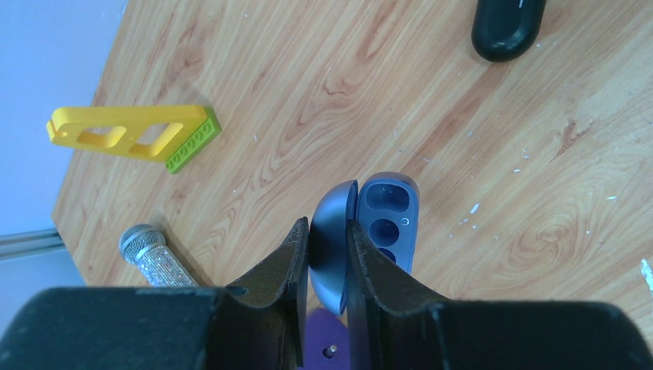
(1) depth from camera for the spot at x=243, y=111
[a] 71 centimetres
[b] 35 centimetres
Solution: b
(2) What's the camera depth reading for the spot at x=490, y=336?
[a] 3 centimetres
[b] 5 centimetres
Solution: a
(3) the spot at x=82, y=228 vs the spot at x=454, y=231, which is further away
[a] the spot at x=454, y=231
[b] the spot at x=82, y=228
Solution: b
